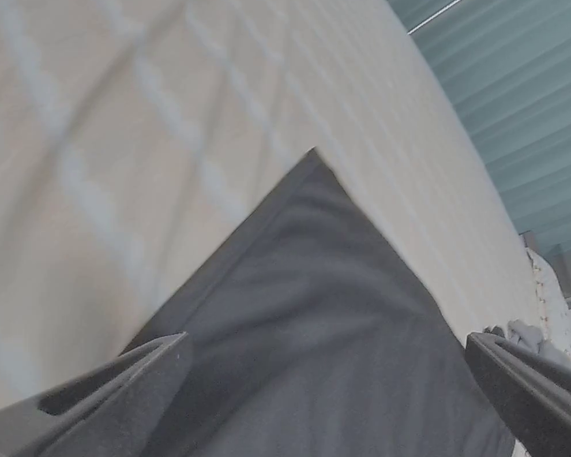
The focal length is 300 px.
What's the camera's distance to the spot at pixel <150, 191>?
Its depth is about 0.167 meters.
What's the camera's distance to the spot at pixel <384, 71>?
Its depth is about 0.529 meters.
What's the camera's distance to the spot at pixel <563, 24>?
Its depth is about 0.769 meters.
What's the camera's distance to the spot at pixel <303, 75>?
Its depth is about 0.315 meters.
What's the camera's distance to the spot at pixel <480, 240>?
Its depth is about 0.612 meters.
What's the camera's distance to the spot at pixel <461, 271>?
Its depth is about 0.455 meters.
